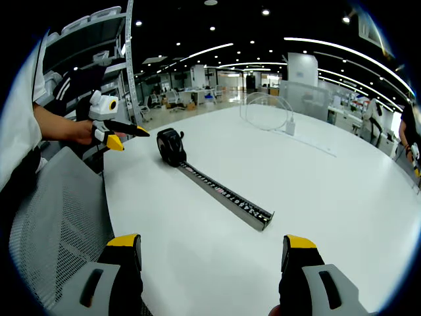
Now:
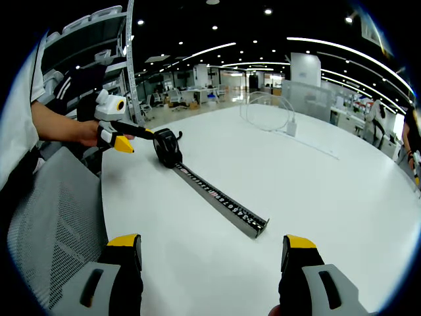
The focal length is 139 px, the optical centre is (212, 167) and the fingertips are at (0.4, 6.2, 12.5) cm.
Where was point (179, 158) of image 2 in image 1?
[184, 157]
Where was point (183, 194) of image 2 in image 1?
[189, 191]
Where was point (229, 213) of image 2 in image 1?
[236, 208]
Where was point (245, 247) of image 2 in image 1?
[246, 245]
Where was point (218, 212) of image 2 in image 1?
[224, 207]
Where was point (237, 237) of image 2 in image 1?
[240, 234]
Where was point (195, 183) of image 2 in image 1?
[201, 180]
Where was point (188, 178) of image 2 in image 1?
[193, 176]
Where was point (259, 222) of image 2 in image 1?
[265, 215]
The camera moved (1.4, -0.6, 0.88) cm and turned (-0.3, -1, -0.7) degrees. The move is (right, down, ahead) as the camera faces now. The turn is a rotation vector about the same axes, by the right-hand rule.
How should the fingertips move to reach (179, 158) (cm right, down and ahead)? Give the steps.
Same point in image 1: (184, 157)
Lens distortion: small
With the camera's turn undone = (184, 157) rotated by (0.3, 1, 0.7) degrees = (187, 156)
Shift in x = 187 - 179 = 8 px, too small to triangulate
Depth by eye ≈ 32.7 cm
Right of the camera = (x - centre x) × depth / focal length = (179 - 212) × 32.7 / 139 = -7.8 cm
Down from the camera = (y - centre y) × depth / focal length = (158 - 167) × 32.7 / 139 = -2.1 cm
From the fingertips = (right, down, depth) - fingertips = (-7.8, -2.1, 32.7) - (0.4, 6.2, 12.5) = (-8.2, -8.3, 20.2) cm
Between the fingers? no
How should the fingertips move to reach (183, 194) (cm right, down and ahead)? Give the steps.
Same point in image 1: (189, 191)
Lens distortion: small
With the camera's turn undone = (189, 191) rotated by (0.3, 1, 0.7) degrees = (191, 190)
Shift in x = 191 - 183 = 8 px, too small to triangulate
Depth by eye ≈ 25.3 cm
Right of the camera ≈ -5.3 cm
Down from the camera ≈ 5.1 cm
From the fingertips = (right, down, depth) - fingertips = (-5.3, 5.1, 25.3) - (0.4, 6.2, 12.5) = (-5.7, -1.1, 12.8) cm
Between the fingers? no
